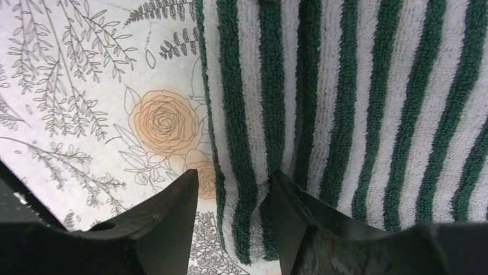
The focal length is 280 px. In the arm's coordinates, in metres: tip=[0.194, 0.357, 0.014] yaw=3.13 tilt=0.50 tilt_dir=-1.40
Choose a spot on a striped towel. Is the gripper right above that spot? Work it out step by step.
Striped towel: pixel (352, 70)
Where the gripper would land: (233, 174)
Gap right in the picture ≈ 0.050 m
Gap up in the picture ≈ 0.057 m
Picture right, in the arm's axes = (cos(yaw), sin(yaw)) = (cos(3.13), sin(3.13)) = (-1.000, 0.012)
Picture up, in the arm's axes = (-sin(yaw), cos(yaw)) = (-0.012, -1.000)
Move = gap right × picture right + gap up × picture up = 0.050 × (-1.000, 0.012) + 0.057 × (-0.012, -1.000) = (-0.051, -0.056) m
Target = tip + move = (0.194, 0.357) + (-0.051, -0.056) = (0.143, 0.301) m
Distance to move = √((-0.051)² + (-0.056)²) = 0.076 m
Lined up (within 0.02 m)? 0.076 ≥ 0.02, so no
